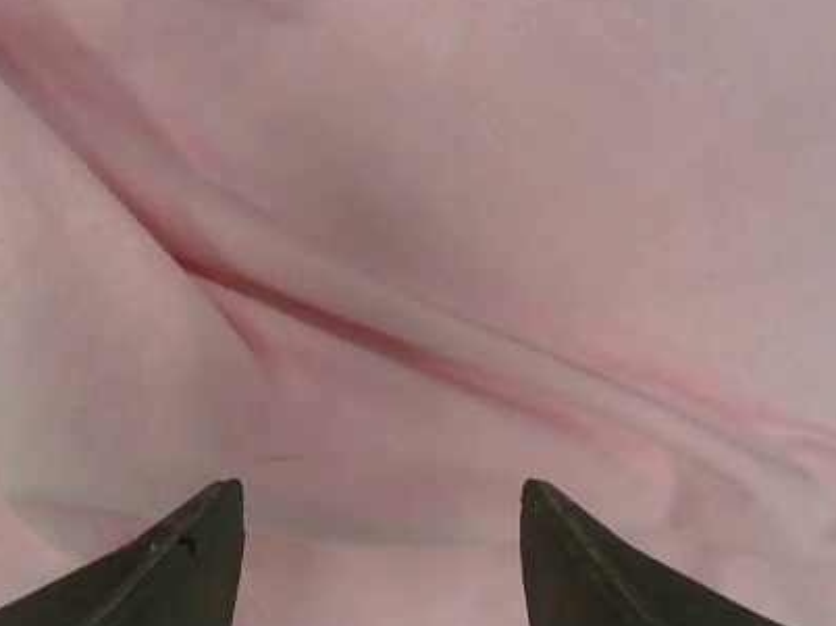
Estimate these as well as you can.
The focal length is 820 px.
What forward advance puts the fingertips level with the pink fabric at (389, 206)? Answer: 0.080 metres
